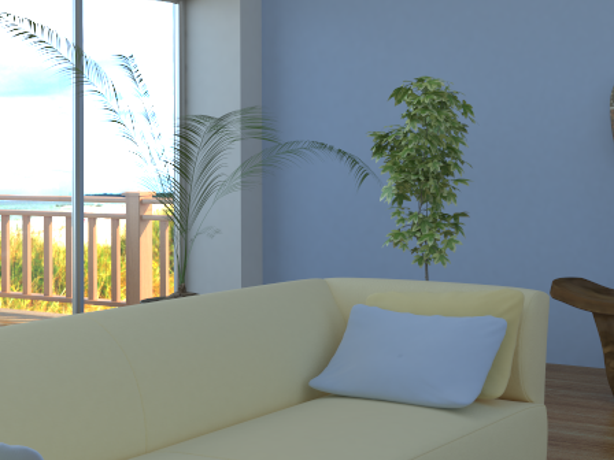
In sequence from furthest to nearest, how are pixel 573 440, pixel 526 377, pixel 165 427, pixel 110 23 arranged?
pixel 110 23
pixel 573 440
pixel 526 377
pixel 165 427

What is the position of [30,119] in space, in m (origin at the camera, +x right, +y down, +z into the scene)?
(-1.37, -0.55, 6.11)

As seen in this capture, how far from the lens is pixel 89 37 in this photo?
649cm

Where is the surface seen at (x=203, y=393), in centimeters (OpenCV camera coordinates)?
(-28, 44, 335)

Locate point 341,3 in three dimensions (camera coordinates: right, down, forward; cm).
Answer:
(19, -126, 669)

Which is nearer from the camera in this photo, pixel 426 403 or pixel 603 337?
pixel 426 403

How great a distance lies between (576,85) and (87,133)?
2570 millimetres

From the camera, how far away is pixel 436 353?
352cm

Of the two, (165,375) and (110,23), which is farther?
(110,23)

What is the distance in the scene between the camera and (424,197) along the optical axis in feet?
17.2

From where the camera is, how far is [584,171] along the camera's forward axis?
5.94 meters

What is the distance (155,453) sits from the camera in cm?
309

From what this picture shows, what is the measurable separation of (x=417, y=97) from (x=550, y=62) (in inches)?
51.4

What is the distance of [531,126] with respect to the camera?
240 inches

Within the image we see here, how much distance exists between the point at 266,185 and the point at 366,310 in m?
3.30

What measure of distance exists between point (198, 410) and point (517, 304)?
3.25 ft

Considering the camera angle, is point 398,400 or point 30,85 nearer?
point 398,400

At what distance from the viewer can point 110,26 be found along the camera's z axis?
21.7ft

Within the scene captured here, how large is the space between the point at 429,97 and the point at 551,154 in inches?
52.6

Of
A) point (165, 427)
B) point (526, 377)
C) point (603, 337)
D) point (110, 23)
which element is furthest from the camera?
point (110, 23)

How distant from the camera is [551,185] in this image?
604 cm

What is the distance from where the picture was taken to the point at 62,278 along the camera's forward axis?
6.34 metres

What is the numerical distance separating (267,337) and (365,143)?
315 cm
